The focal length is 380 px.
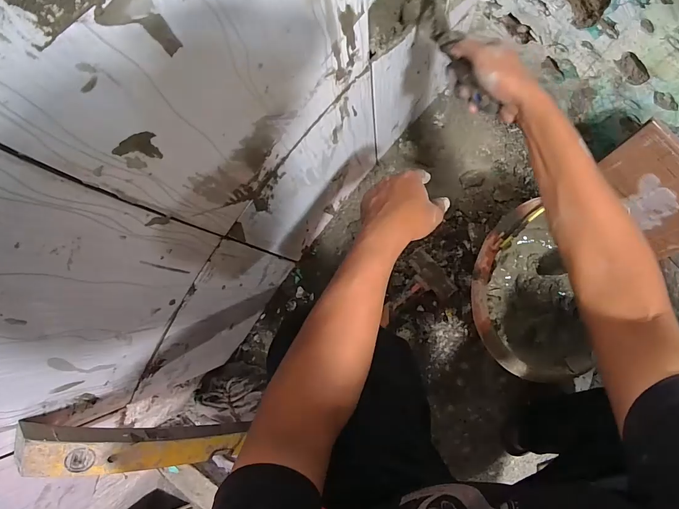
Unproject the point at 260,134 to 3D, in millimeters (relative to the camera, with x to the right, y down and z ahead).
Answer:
(-75, -105, 328)

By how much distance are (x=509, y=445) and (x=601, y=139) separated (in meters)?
0.639

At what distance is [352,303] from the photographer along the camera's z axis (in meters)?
0.350

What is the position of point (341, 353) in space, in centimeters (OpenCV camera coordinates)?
(0.0, 8.9, 33.9)

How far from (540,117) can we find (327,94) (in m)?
0.217

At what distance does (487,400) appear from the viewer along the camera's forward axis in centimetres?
68.1

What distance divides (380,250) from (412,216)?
5.1 centimetres

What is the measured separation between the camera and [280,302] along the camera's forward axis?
0.763 metres

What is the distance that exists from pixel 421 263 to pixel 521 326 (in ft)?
0.755

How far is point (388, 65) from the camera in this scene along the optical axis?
448 mm

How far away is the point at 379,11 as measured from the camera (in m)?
0.368

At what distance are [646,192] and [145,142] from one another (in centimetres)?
67.8

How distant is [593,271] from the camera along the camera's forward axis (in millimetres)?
270

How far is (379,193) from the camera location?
16.42 inches

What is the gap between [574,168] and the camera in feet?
0.915

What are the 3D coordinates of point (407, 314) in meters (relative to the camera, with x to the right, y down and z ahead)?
(0.128, 0.114, 0.713)

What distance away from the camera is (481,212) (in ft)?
2.305

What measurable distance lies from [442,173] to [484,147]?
0.111 metres
